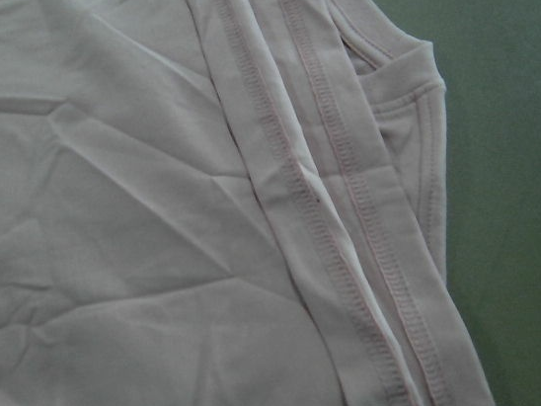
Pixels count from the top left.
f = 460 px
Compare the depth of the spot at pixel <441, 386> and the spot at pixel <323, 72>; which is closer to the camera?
The spot at pixel <441, 386>.
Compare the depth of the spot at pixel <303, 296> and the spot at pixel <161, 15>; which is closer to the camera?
The spot at pixel <303, 296>.
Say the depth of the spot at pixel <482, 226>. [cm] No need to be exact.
18 centimeters.
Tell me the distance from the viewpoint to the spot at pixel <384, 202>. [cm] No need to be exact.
18 centimeters.
